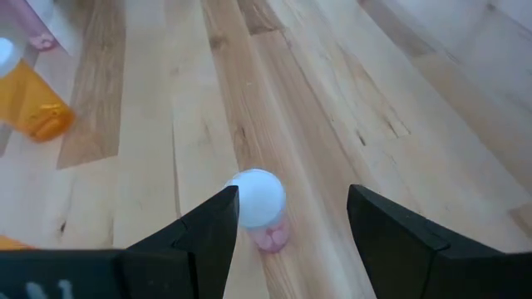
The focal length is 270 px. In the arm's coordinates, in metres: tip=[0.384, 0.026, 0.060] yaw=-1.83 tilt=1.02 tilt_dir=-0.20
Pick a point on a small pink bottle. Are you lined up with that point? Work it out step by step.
Small pink bottle: at (258, 218)
Where the gripper would land if it went straight down: (297, 245)
Offset right in the picture ≈ -0.015 m
Offset up in the picture ≈ -0.008 m, after correcting for the viewing angle (in raw pixels, the point is above the landing spot)
Picture right, in the arm's axes = (cos(yaw), sin(yaw)) = (cos(-1.83), sin(-1.83)) = (-0.256, -0.967)
Picture up, in the arm's axes = (-sin(yaw), cos(yaw)) = (0.967, -0.256)
Move = offset right × picture right + offset up × picture up = -0.015 × (-0.256, -0.967) + (-0.008) × (0.967, -0.256) = (-0.004, 0.017) m
Goal = tip + move = (0.384, 0.026) + (-0.004, 0.017) = (0.380, 0.043) m
Length of the move = √((-0.004)² + 0.017²) = 0.017 m
Lined up (within 0.02 m)? 0.017 < 0.02, so yes
